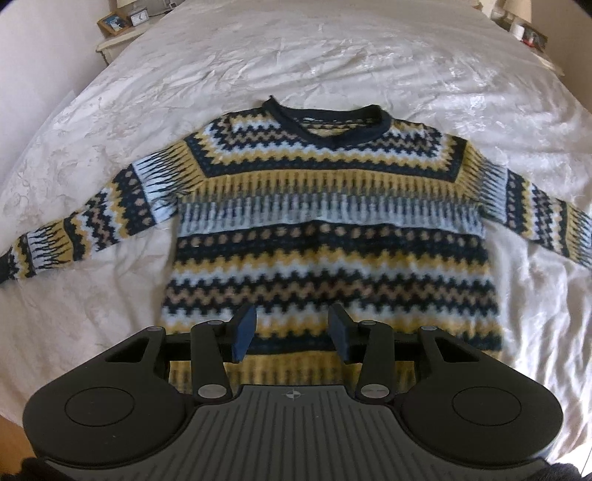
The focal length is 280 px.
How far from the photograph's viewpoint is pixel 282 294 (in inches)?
10.77

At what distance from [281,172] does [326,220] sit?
0.305 ft

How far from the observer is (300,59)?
499 millimetres

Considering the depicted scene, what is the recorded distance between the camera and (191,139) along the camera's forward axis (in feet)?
1.244

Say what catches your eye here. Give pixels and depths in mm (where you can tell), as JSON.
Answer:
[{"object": "white bed", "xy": [333, 56], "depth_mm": 505}, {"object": "patterned sweater", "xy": [329, 229], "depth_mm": 299}, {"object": "nightstand", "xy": [120, 39]}]

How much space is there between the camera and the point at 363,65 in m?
0.479

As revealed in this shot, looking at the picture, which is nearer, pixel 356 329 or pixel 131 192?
pixel 356 329

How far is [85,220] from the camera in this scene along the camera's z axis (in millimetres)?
304

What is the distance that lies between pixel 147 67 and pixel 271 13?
46.9 centimetres

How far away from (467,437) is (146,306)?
31.5cm

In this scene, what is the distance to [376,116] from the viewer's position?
39.2cm

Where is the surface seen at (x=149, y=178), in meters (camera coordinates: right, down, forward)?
(-0.200, -0.094, 0.339)

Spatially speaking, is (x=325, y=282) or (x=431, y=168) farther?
(x=431, y=168)

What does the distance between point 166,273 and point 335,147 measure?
0.277 metres

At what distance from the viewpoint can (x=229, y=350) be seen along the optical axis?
0.092 m

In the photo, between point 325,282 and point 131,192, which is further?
point 131,192

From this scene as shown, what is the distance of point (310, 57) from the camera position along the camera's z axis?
50.2cm

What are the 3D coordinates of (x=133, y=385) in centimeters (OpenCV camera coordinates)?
(-4.2, 3.7, 5.7)
